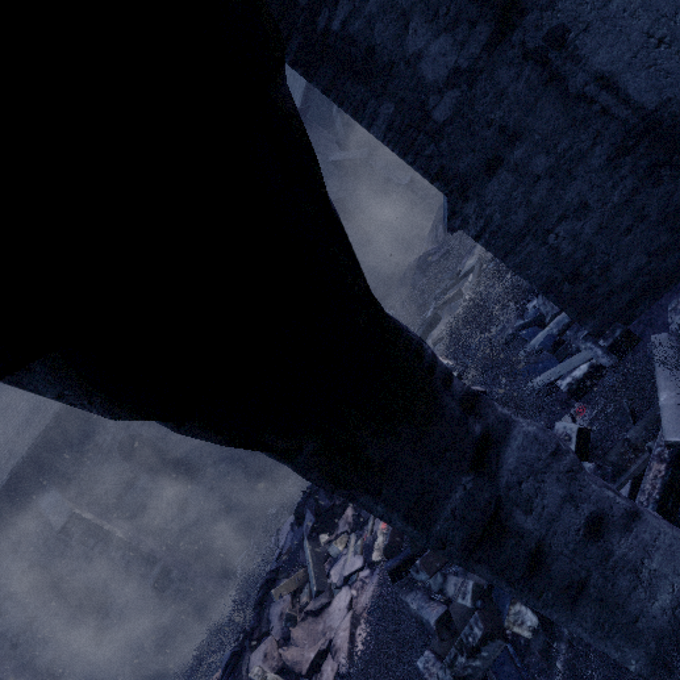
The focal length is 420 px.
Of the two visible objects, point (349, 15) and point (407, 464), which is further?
point (349, 15)

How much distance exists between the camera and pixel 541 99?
12.8 ft

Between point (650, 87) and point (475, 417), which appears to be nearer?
point (475, 417)

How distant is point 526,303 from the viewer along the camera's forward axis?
6.19 metres

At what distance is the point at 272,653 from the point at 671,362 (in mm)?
6366

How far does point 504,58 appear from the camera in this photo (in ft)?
12.5

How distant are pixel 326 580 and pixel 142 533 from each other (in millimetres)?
8521

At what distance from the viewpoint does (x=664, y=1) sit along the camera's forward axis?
3.10 m

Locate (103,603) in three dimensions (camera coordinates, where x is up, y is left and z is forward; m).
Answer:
(-7.96, 7.15, 12.42)

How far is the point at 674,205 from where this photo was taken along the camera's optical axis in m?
4.06

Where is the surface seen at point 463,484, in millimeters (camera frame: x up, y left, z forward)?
(-725, -616, 2098)

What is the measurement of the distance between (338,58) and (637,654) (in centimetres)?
486

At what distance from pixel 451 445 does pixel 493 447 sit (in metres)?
0.30

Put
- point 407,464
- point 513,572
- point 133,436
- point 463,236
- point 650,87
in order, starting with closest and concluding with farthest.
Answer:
point 407,464
point 513,572
point 650,87
point 463,236
point 133,436

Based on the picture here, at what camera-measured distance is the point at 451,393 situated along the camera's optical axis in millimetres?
2153

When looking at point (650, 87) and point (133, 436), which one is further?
point (133, 436)

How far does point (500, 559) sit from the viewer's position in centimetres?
216

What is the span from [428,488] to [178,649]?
14.5 metres

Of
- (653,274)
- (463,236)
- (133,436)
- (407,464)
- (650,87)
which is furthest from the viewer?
(133,436)

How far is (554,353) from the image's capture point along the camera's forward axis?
5.29 m

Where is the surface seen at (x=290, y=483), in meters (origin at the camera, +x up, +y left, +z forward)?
(-4.36, 1.52, 12.65)

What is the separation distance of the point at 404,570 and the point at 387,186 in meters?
14.4

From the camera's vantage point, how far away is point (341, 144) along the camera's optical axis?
17.1m
